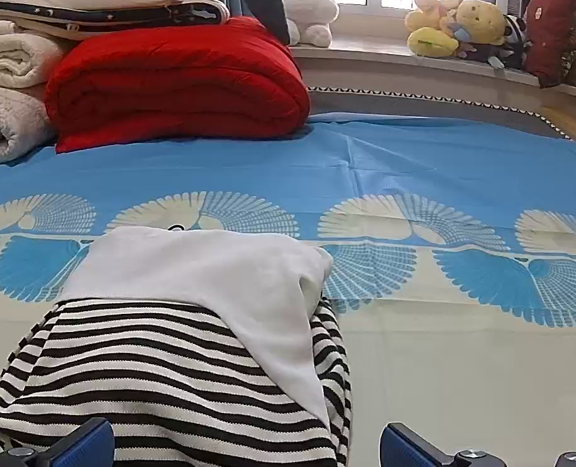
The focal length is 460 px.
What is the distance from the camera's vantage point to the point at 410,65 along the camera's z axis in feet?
4.593

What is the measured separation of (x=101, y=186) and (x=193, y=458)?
636mm

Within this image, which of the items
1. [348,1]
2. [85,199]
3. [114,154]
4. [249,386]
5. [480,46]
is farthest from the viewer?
[348,1]

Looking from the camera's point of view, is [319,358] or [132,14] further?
[132,14]

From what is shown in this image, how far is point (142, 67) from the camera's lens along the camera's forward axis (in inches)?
36.47

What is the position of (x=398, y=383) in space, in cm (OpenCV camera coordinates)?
(10.0, 13.0, 39.6)

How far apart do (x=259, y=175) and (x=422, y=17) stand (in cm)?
107.1

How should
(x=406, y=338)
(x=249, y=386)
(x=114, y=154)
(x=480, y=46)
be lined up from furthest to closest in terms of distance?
(x=480, y=46) → (x=114, y=154) → (x=406, y=338) → (x=249, y=386)

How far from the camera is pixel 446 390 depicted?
384mm

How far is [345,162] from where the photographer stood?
34.38 inches

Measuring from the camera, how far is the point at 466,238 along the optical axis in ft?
2.075

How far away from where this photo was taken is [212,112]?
997mm

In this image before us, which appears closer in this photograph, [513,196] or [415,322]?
[415,322]

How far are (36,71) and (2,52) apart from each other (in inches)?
4.61

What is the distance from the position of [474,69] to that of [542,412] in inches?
50.74

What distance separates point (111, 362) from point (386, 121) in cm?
98.4

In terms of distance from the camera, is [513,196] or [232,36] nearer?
[513,196]

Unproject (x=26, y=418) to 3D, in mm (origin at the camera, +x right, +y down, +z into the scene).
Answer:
(-185, 126, 277)

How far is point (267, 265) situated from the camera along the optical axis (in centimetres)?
41.6

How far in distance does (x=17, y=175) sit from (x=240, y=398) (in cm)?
82.8

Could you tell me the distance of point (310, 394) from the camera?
318 mm

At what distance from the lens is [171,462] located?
275 millimetres

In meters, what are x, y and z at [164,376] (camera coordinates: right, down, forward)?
(-0.085, 0.097, 0.307)
